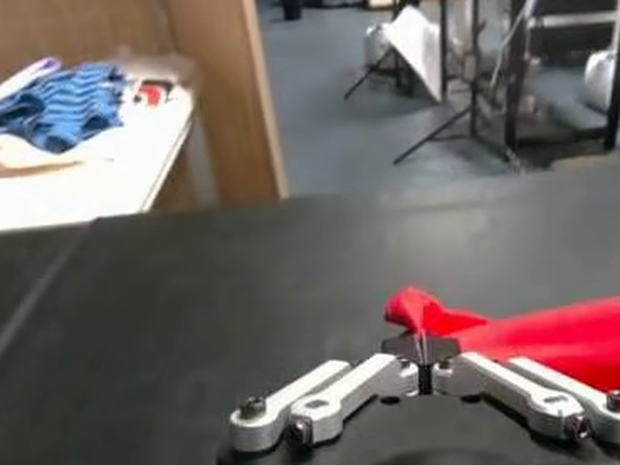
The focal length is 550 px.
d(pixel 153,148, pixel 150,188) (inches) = 4.2
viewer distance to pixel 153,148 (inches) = 31.1
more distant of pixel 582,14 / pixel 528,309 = pixel 582,14
